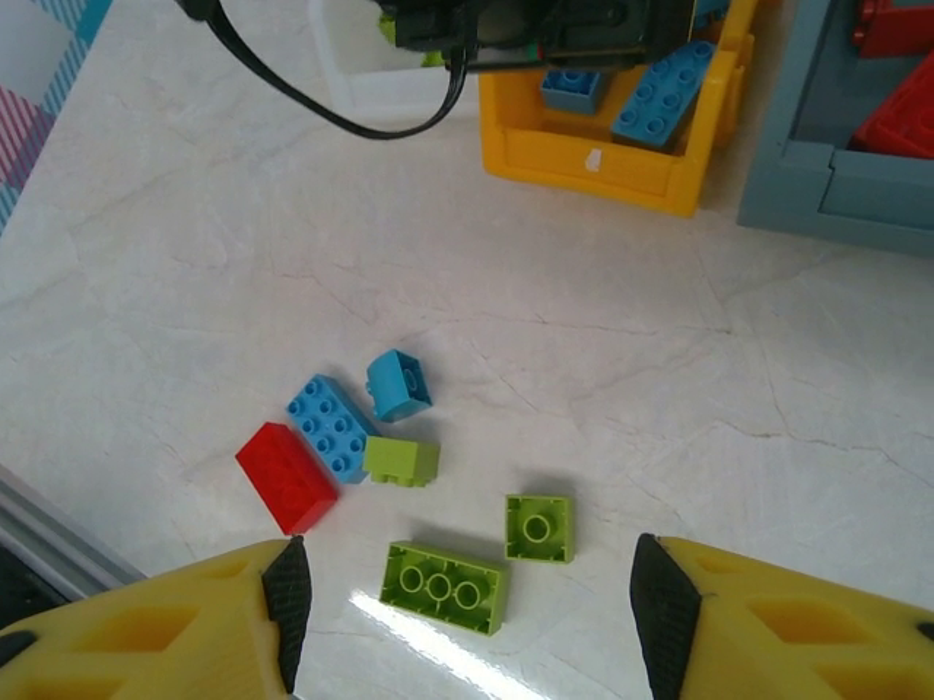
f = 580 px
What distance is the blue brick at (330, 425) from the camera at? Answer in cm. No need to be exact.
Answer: 34 centimeters from the camera.
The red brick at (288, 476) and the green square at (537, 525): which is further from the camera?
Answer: I'd go with the red brick.
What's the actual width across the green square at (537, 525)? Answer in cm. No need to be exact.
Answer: I'd say 3 centimeters.
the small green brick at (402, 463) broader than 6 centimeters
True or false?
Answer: False.
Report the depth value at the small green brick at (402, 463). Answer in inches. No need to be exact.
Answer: 12 inches, roughly.
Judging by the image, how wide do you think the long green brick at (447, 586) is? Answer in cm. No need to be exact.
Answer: I'd put it at 3 centimeters.
